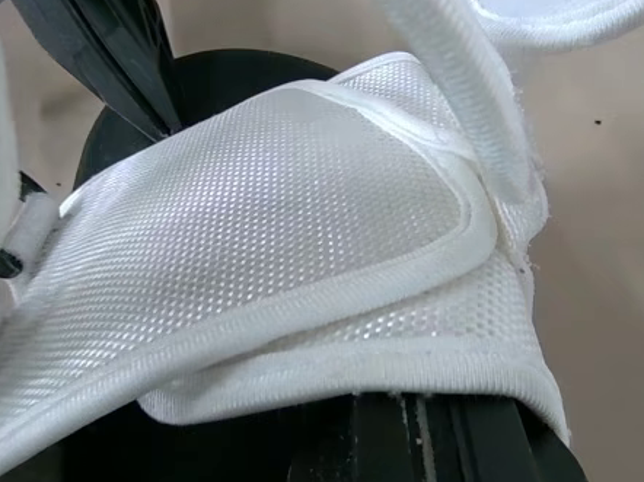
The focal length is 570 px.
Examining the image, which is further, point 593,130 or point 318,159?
point 593,130

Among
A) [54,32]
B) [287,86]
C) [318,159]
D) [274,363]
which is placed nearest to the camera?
[274,363]

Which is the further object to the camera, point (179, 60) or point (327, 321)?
point (179, 60)

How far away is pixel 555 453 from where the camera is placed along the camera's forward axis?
60 mm

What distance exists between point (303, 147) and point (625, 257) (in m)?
0.115

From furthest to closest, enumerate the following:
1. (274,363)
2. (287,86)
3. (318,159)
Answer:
(287,86) > (318,159) > (274,363)

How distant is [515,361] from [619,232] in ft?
0.396

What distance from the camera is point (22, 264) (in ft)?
0.334

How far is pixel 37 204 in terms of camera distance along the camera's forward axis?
11.4cm

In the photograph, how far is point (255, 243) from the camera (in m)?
0.074

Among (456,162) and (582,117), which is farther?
(582,117)

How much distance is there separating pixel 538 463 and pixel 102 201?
85 mm

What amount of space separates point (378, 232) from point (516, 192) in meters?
0.026

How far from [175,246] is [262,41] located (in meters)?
0.152

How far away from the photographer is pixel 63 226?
4.30 inches

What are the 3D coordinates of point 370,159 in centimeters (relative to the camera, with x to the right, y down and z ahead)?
(0.7, -1.2, 8.6)

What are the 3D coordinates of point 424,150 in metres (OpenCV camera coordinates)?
(0.015, -0.013, 0.086)

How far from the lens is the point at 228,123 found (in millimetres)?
110

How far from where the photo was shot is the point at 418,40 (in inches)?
2.89

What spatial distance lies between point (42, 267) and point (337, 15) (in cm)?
15.0

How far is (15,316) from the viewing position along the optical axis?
0.083m

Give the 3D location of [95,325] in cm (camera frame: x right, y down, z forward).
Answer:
(-2.9, 1.1, 7.3)

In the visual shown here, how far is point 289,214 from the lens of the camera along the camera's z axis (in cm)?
7.7
